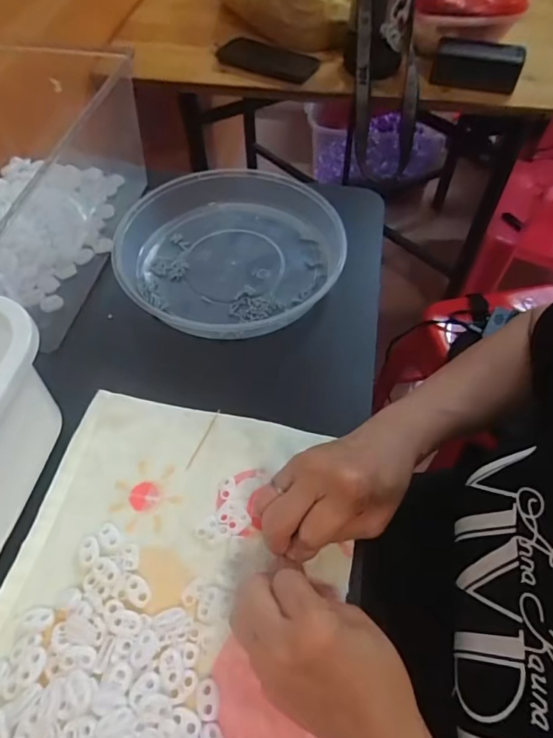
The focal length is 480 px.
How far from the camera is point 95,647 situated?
1.043 feet

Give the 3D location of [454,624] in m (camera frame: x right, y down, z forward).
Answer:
(0.173, 0.247, 0.462)

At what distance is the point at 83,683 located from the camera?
30.0 cm

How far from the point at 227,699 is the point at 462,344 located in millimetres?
644

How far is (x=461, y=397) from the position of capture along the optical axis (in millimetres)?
399

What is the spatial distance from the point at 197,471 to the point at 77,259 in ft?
0.95

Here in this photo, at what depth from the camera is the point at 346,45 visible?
85.3 centimetres

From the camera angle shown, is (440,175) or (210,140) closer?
(210,140)

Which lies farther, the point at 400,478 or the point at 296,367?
the point at 296,367

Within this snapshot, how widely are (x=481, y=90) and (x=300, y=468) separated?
0.72m

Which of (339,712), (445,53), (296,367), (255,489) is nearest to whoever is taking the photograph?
(339,712)

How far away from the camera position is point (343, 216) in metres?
0.54

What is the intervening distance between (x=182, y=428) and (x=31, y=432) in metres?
0.12

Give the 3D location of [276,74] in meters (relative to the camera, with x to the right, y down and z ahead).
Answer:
(0.001, -0.488, 0.805)

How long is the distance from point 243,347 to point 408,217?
4.960 ft

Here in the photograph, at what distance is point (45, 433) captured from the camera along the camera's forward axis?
39.9cm

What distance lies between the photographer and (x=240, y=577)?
345 mm

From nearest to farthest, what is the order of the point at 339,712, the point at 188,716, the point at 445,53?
the point at 339,712
the point at 188,716
the point at 445,53

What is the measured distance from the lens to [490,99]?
755mm

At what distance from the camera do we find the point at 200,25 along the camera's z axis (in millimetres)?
996

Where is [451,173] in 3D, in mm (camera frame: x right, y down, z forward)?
(605, -673, 1660)

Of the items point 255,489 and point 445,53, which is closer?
point 255,489

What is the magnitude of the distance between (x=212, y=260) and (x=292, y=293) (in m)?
0.10
